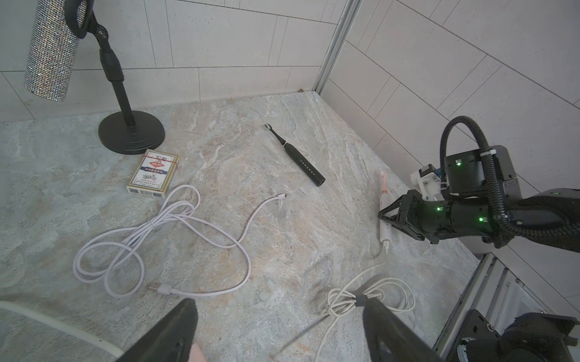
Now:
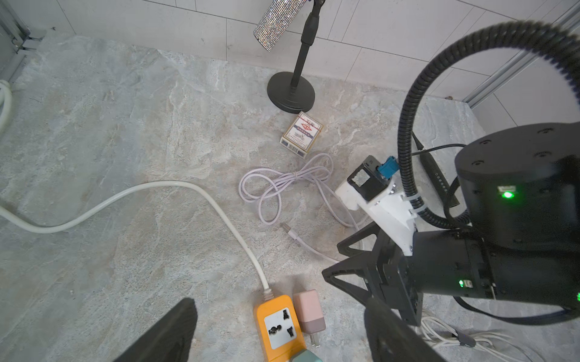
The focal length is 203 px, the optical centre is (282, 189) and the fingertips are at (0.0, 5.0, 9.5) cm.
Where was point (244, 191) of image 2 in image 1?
[82, 272]
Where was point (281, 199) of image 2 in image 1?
[141, 257]
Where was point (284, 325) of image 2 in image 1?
out of view
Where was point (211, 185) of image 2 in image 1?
[31, 287]
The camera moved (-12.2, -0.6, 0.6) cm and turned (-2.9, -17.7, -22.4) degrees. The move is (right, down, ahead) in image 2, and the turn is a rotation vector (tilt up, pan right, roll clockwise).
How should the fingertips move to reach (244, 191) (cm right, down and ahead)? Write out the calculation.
In image 1: (82, 272)
Lens distortion: small
Corrected for the turn = (82, 272) rotated by (2.9, 17.7, 22.4) degrees = (169, 191)
Disparity in x = 169 - 244 = -75 px
Pixels from centre = 169 - 282 = -113 px
Depth = (focal length * move right - pixels from centre * move ahead) / disparity = (203 * (-12.2) - (-113) * 0.6) / (-75) = (-2476.6 - (-67.8)) / (-75) = -2408.8 / (-75) = 32.1 cm
Right of the camera: about -5.9 cm
Down from the camera: about 0.2 cm
From the fingertips = (right, down, depth) - fingertips = (-5.9, 0.2, 32.1) - (0.0, 5.0, 9.5) = (-5.9, -4.8, 22.6) cm
Is that point where the fingertips would close? no
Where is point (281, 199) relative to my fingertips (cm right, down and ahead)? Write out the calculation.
In image 1: (141, 257)
Lens distortion: small
Corrected for the turn = (141, 257) rotated by (2.9, 17.7, 22.4) degrees = (209, 198)
Disparity in x = 209 - 281 = -72 px
Pixels from centre = 209 - 282 = -73 px
Depth = (focal length * move right - pixels from centre * move ahead) / disparity = (203 * (-12.2) - (-73) * 0.6) / (-72) = (-2476.6 - (-43.8)) / (-72) = -2432.8 / (-72) = 33.8 cm
Right of the camera: about -0.2 cm
Down from the camera: about 1.5 cm
From the fingertips = (right, down, depth) - fingertips = (-0.2, 1.5, 33.8) - (0.0, 5.0, 9.5) = (-0.2, -3.5, 24.3) cm
Is that point where the fingertips would close? no
